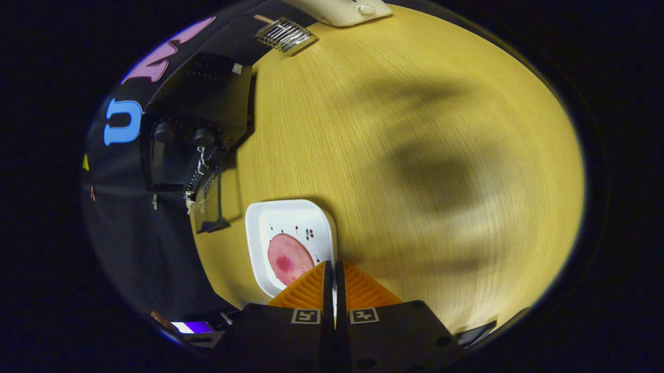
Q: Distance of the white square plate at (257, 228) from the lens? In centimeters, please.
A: 22.7 cm
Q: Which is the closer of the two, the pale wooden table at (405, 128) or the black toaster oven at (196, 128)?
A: the pale wooden table
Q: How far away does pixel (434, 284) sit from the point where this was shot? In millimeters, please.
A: 115 mm
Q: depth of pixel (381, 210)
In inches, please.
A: 5.8 in
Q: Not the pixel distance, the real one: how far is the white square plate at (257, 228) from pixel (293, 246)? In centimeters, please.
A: 7.5 cm
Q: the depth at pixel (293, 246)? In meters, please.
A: 0.189 m
